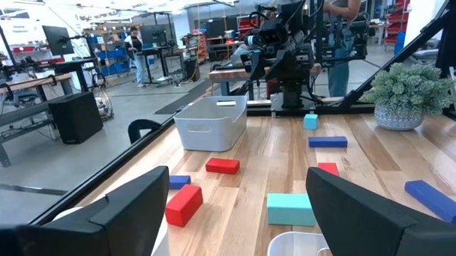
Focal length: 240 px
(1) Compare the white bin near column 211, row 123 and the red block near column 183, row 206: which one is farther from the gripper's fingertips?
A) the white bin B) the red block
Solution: A
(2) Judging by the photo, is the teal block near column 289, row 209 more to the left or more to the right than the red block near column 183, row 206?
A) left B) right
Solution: B
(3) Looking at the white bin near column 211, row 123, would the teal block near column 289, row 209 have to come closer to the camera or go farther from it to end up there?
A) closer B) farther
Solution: B
